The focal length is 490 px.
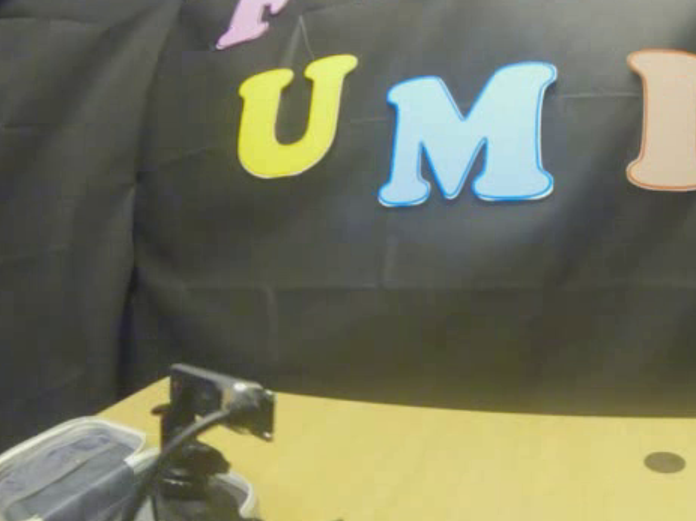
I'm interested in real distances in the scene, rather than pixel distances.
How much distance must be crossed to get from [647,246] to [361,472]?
2.014 feet

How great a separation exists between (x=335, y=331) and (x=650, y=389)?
63.7 centimetres

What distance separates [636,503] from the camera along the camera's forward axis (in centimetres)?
39.0

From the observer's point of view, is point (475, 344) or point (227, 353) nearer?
point (475, 344)

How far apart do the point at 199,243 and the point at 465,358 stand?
756mm

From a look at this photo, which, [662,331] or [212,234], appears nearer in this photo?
[662,331]

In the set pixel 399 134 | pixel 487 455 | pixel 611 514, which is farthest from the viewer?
pixel 399 134

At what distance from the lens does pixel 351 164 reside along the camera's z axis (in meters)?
0.997

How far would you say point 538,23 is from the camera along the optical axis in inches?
31.90

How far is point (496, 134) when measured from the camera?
0.838 m

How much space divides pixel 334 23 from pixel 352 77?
0.215 m

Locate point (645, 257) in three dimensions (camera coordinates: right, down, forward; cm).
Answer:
(49.3, -1.7, 70.1)

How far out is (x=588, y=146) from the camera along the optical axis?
2.462 ft

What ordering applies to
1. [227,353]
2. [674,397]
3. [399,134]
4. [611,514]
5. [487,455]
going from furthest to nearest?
[227,353], [399,134], [674,397], [487,455], [611,514]

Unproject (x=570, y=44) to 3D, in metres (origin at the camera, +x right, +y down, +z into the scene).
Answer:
(0.355, -0.485, 0.775)

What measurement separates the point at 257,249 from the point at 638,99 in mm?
852

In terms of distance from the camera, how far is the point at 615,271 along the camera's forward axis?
2.386 ft

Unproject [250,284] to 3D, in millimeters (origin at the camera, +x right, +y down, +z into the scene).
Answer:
(-234, 52, 1122)

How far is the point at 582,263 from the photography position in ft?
2.482

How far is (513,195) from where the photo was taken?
0.818 m

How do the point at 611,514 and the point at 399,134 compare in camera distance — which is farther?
the point at 399,134

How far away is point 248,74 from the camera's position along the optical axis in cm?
118.6

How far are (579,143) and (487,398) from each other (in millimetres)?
562
